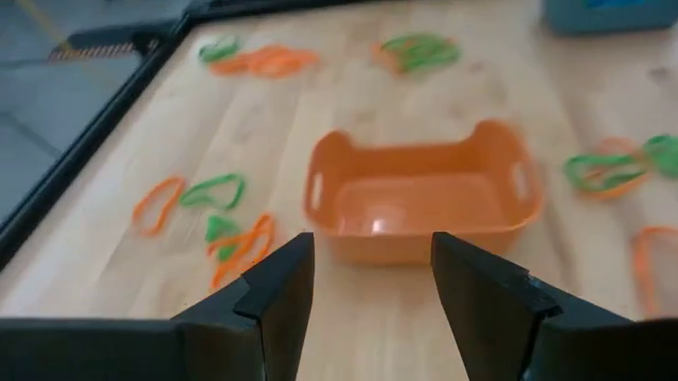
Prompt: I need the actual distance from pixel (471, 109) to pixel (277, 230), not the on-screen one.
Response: 23.4cm

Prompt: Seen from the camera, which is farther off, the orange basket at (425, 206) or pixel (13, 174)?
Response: pixel (13, 174)

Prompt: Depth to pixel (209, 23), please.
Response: 61.8cm

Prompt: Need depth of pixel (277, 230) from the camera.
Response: 30.2cm

